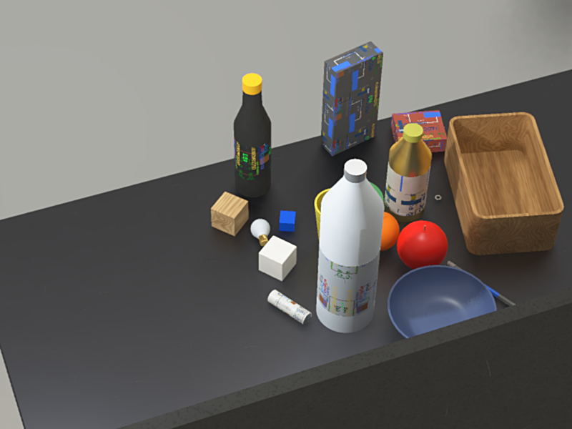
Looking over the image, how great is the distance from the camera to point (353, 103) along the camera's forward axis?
216.8 centimetres

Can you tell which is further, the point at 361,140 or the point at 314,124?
the point at 314,124

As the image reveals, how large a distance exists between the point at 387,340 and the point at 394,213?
0.247 metres

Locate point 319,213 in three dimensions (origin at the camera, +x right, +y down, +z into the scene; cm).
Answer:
(5.2, -0.2, 201.6)

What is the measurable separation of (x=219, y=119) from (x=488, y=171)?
3.603 feet

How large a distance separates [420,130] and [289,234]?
271 millimetres

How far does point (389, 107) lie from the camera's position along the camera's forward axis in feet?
10.517

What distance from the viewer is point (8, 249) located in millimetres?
2080

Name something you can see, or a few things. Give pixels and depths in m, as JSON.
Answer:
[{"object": "bulb", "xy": [261, 231], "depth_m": 2.081}, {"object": "box", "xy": [351, 97], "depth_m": 2.155}]

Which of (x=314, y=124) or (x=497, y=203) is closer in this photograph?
(x=497, y=203)

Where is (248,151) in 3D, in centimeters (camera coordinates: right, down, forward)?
(-6.0, -9.9, 208.7)

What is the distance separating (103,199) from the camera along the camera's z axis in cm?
215.6

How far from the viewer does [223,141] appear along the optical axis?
3118mm

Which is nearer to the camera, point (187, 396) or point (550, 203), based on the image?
point (187, 396)

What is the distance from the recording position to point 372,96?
2187mm

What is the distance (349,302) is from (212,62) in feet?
4.929

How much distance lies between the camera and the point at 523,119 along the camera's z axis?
2.188m

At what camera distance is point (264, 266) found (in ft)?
6.704
